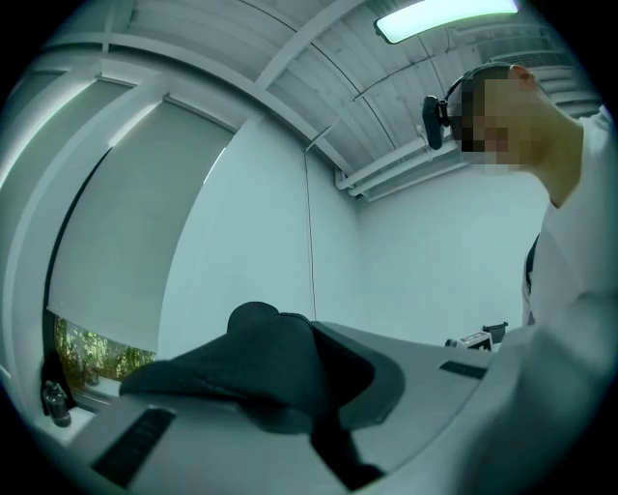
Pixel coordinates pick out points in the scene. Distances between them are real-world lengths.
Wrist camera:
[request] What is the direct line distance between point (196, 214) and point (357, 124)?
[reply] 1.550 metres
[request] I need the depth offset of point (428, 165) relative to point (196, 214), please.
[reply] 0.608 metres
[request] Give me the depth of point (374, 310).
[reply] 1.274 metres
[request] Tell me the distance between the camera and point (282, 154).
[reply] 1.045 metres
[request] Can you tell if point (357, 124) is more than 0.5 metres away from the camera?
[reply] yes
[request] What is the distance between point (374, 310) and point (428, 165), measured point to point?
[reply] 1.608 metres
[request] distance from point (405, 167) to point (331, 201)?
[reply] 0.794 metres
[request] Estimate the camera's range to point (405, 167).
[reply] 1.126 metres
